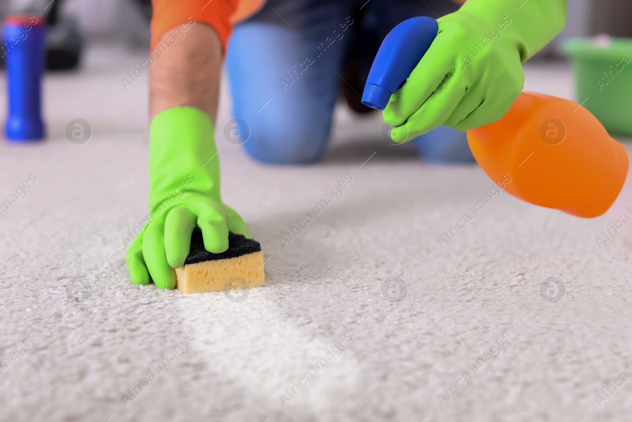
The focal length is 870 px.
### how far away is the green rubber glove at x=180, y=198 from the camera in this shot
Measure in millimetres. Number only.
924

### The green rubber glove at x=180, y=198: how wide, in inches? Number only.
4.1

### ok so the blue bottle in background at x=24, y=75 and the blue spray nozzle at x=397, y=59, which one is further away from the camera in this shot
blue bottle in background

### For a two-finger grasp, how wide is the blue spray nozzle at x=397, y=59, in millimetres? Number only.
35

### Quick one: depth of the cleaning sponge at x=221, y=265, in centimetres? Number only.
87.2

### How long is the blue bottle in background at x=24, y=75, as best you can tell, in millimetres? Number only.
209

